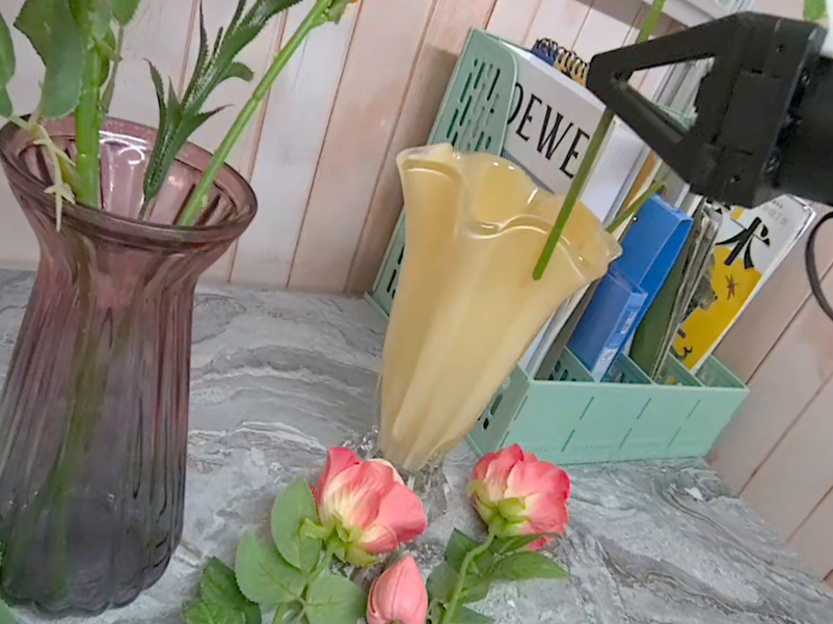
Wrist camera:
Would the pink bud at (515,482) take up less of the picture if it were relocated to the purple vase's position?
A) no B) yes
A
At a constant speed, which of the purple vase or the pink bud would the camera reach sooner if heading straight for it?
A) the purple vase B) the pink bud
A
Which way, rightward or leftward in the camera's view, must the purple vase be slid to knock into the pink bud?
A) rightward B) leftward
A
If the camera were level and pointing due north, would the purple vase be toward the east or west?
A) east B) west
B
